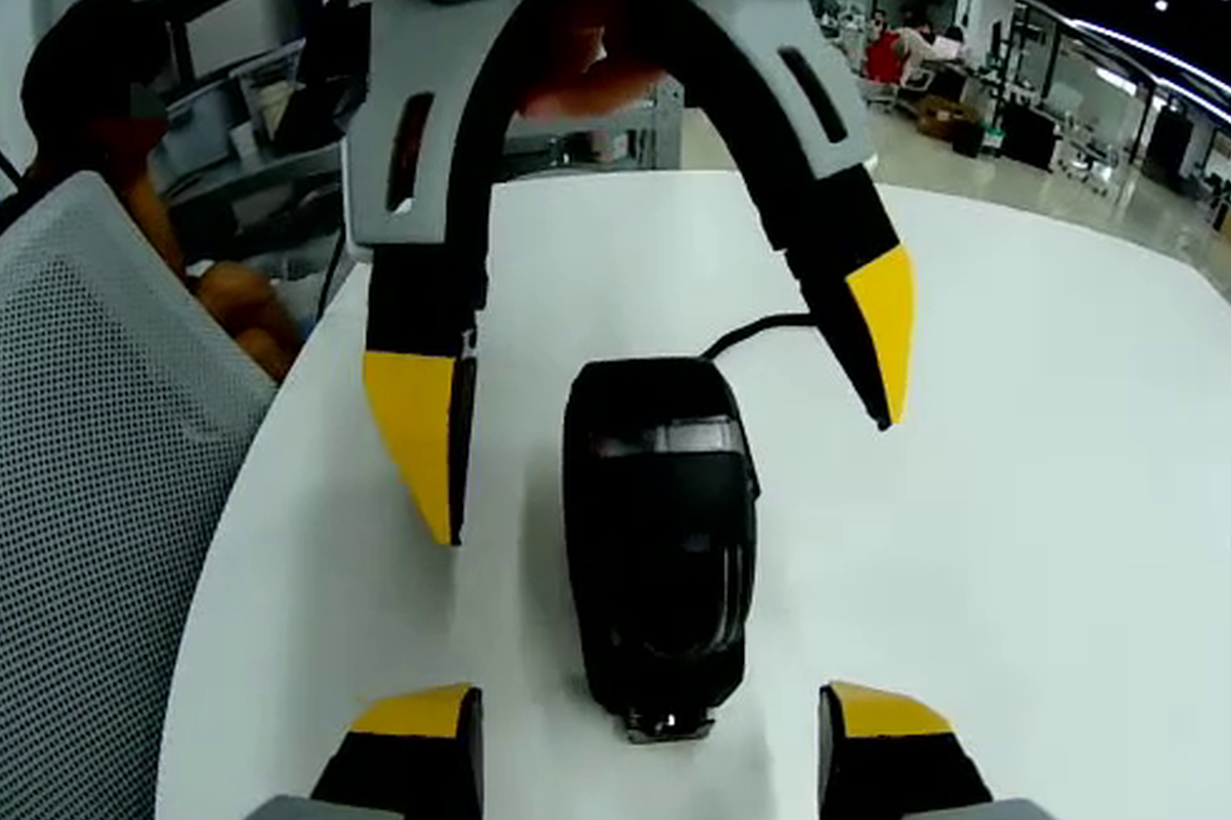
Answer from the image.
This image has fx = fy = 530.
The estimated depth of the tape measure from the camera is 11.0 centimetres.
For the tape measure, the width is 4.3 centimetres.
